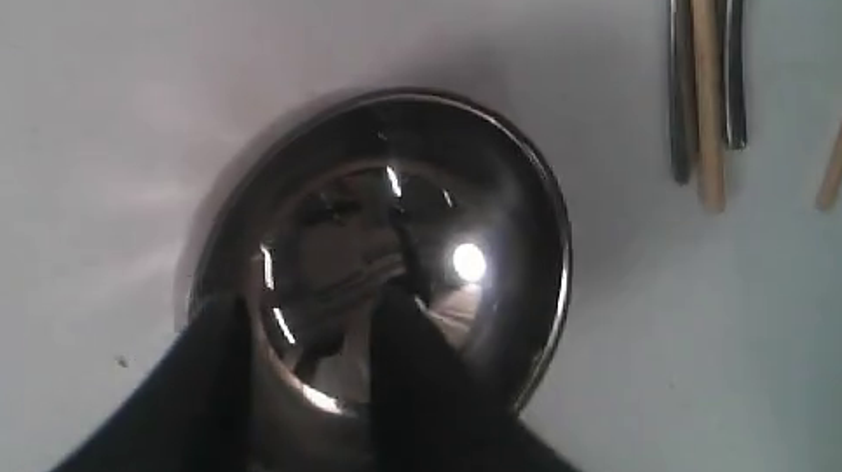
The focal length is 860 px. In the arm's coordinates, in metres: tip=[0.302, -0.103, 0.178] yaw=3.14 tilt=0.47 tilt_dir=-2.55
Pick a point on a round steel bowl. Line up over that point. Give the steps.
Round steel bowl: pixel (480, 192)
Going straight down, the gripper lands at: (102, 176)
Gap right in the picture ≈ 0.112 m
Gap up in the picture ≈ -0.006 m
Picture right, in the arm's axes = (cos(yaw), sin(yaw)) = (cos(3.14), sin(3.14)) = (-1.000, 0.002)
Picture up, in the arm's axes = (-sin(yaw), cos(yaw)) = (-0.002, -1.000)
Move = gap right · picture right + gap up · picture up = 0.112 · (-1.000, 0.002) + (-0.006) · (-0.002, -1.000) = (-0.112, 0.006) m
New position = tip + move = (0.302, -0.103) + (-0.112, 0.006) = (0.190, -0.097) m
Distance to move = √((-0.112)² + 0.006²) = 0.112 m
Lined up already (within 0.02 m)? 0.112 ≥ 0.02, so no
